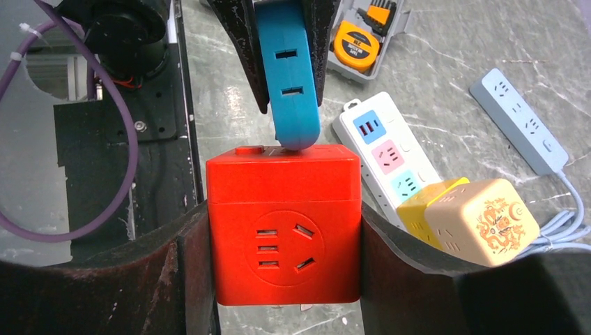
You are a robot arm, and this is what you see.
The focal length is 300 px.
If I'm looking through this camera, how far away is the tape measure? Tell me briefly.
It's about 38.7cm away.
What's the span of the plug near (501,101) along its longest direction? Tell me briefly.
Best guess, 17.4cm.
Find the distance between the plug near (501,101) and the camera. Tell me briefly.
Looks like 43.1cm.
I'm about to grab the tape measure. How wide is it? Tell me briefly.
I'd put it at 5.9cm.
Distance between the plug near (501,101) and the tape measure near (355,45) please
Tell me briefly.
Somewhere around 23.1cm.
